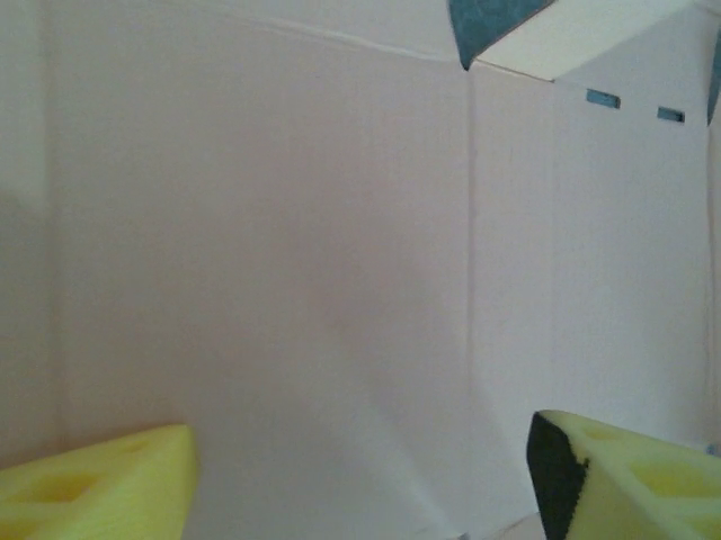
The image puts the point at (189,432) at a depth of 0.099 metres.
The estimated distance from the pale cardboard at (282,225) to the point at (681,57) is 0.190 metres.
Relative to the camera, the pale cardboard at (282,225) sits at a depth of 0.109 metres.
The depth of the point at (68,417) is 0.091 metres.
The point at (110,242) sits 0.092 metres from the camera.
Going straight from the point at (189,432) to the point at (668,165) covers 0.210 metres.
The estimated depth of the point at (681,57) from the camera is 0.185 metres.
